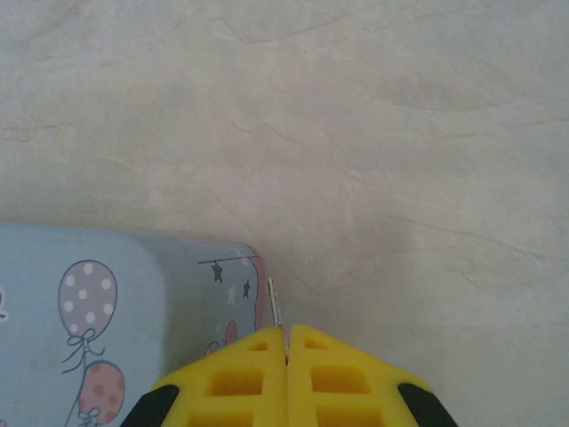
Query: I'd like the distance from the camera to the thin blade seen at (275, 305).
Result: approximately 139 millimeters
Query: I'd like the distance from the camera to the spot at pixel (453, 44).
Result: approximately 132 millimeters
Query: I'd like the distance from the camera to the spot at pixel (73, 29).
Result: approximately 178 millimeters
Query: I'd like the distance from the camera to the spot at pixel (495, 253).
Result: approximately 124 millimeters
